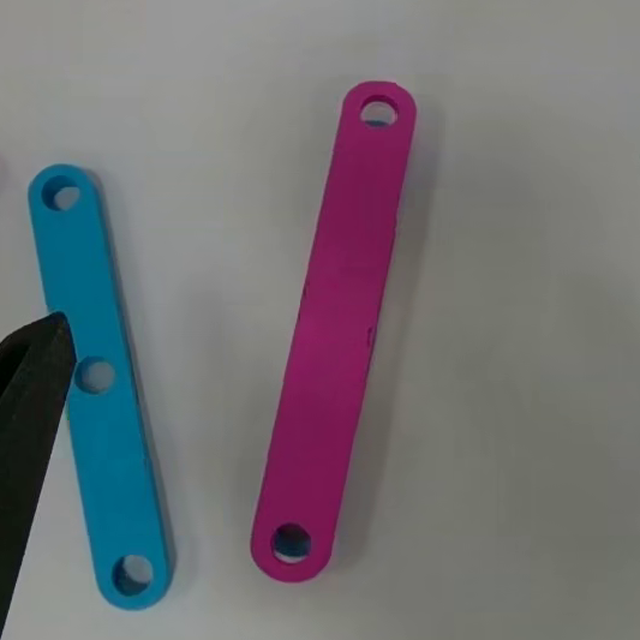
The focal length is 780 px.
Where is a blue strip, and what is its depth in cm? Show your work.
Location: (115, 474)
Edges: (61, 165), (140, 607)
Apparent size = √((140 − 61)² + (607 − 165)²) = 449 px
True size ≈ 11.6 cm
Distance from the camera = focal length × true size ÷ apparent size = 780 × 11.6 ÷ 449 = 20.2 cm
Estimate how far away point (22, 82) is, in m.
0.222
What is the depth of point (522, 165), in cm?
21.1
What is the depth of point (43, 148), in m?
0.218
